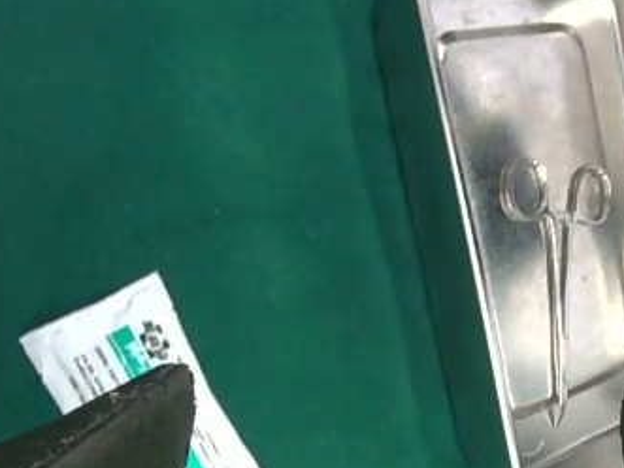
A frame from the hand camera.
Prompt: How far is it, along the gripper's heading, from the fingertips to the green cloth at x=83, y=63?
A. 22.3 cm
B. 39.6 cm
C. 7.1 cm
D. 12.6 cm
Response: D

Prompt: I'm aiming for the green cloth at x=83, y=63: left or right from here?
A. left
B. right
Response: A

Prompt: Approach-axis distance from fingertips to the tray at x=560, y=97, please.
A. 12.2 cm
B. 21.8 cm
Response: B

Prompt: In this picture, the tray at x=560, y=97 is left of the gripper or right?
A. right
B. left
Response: A

